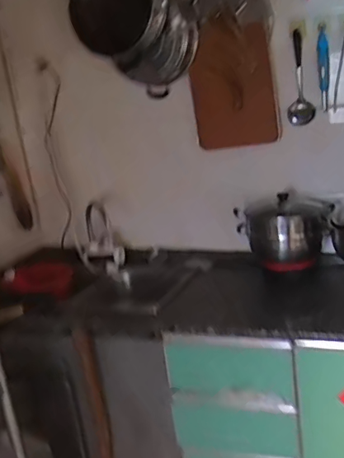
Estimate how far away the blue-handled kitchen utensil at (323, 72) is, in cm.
176.8
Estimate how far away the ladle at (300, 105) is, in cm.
176.6
